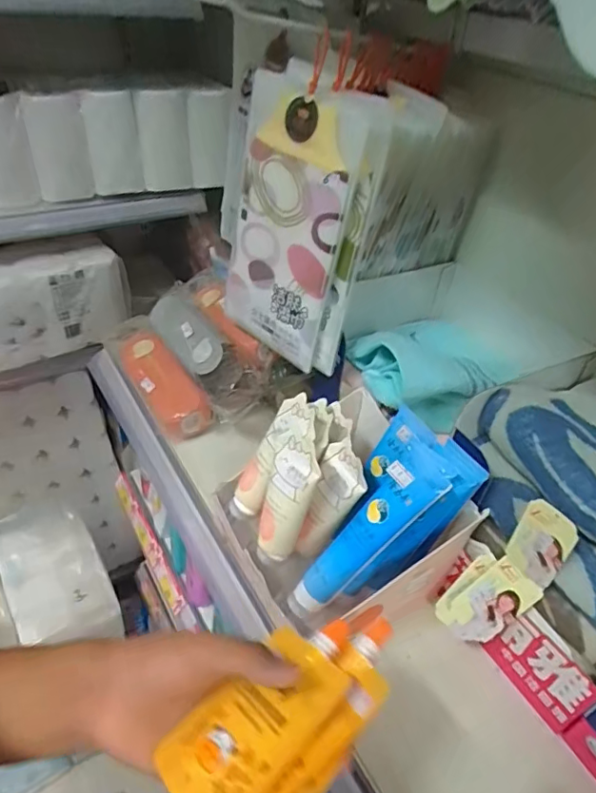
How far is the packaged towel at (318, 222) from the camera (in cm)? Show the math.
Opposite edges: (348, 91), (301, 371)
Real span ≈ 28.7 cm
Span in pixels = √((348 − 301)² + (371 − 91)²) = 284 px
Focal length ≈ 540 px
Depth = focal length × real span ÷ span in pixels = 540 × 28.7 ÷ 284 = 54.6 cm
